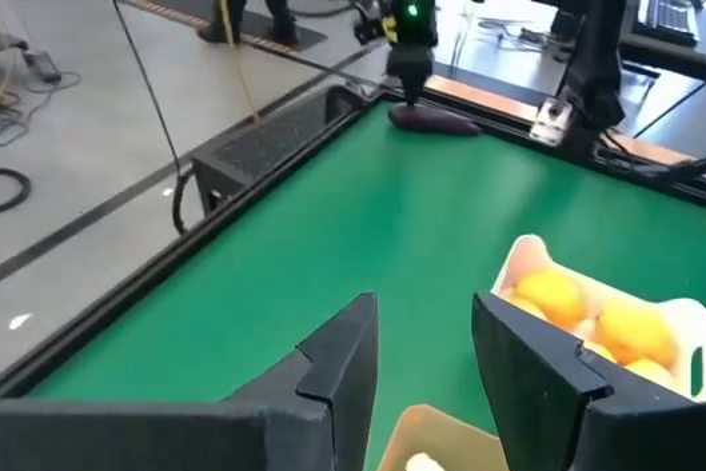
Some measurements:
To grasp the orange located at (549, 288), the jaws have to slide right.
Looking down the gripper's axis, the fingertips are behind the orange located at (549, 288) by 12 inches.
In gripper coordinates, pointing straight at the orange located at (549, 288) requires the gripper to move down.
